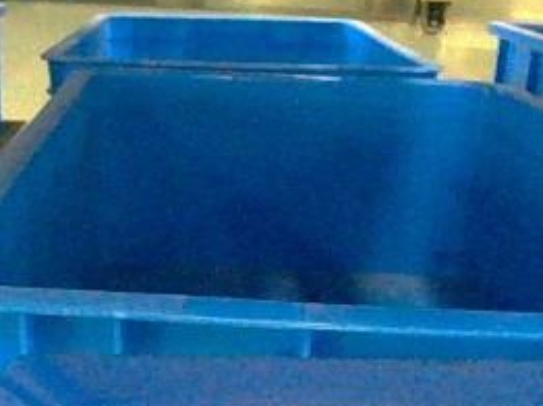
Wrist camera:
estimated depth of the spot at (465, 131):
0.643 meters
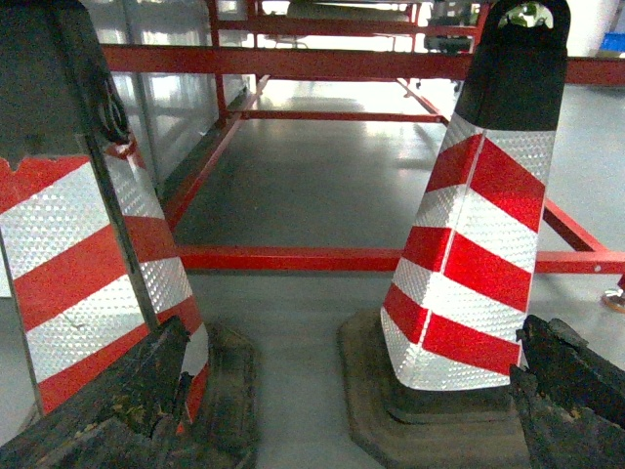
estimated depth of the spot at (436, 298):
0.563 meters
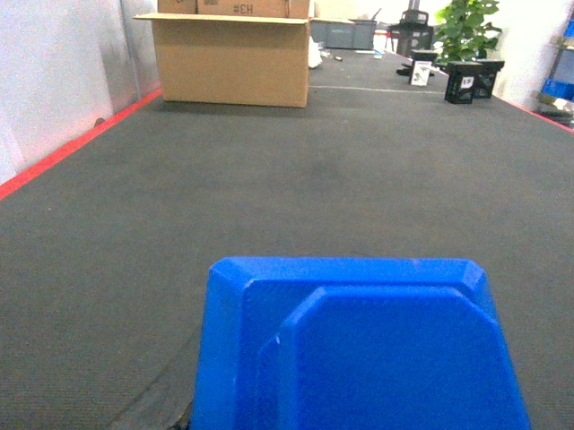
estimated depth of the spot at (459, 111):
1.187 meters
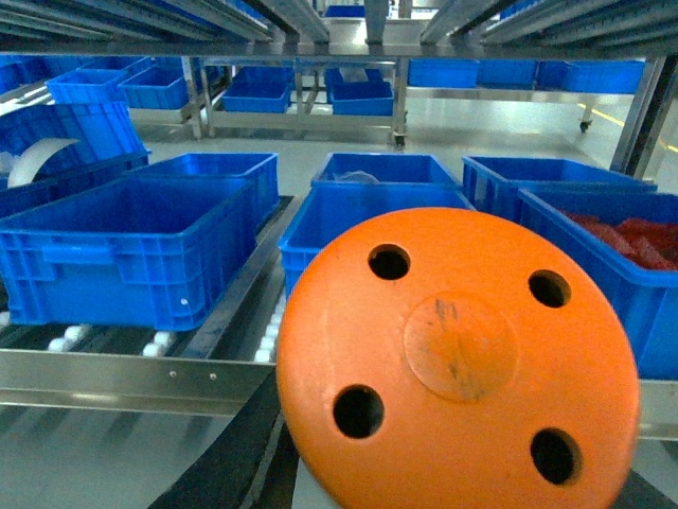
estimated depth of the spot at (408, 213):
0.086 meters
